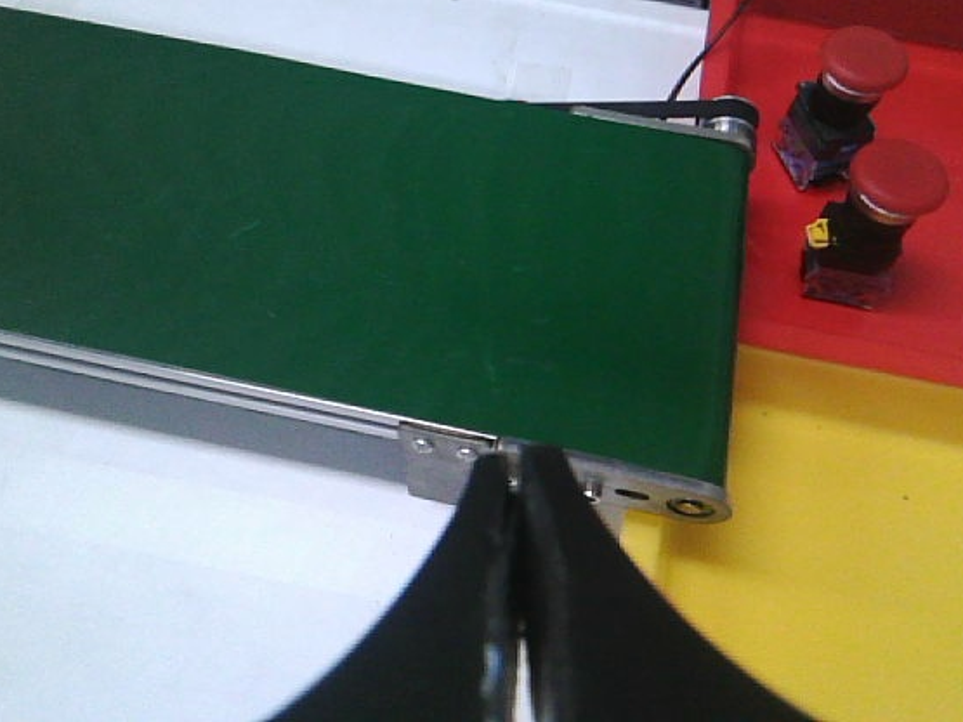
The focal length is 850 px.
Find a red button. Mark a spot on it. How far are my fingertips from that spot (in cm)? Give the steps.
Where the fingertips would meet: at (533, 519), depth ≈ 11.7 cm
Red button: at (861, 58), depth ≈ 37.6 cm
Forward = object depth − fingertip depth = 37.6 − 11.7 = 25.9 cm
Right of the fingertips ≈ 15.0 cm
Down from the fingertips ≈ -13.1 cm
Total distance = √(forward² + right² + down²) = √(25.9² + 15.0² + (-13.1)²) = 32.7 cm
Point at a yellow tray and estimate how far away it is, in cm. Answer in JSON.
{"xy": [885, 578], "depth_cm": 33.3}
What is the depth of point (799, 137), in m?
0.42
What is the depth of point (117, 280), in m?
0.31
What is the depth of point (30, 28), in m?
0.37
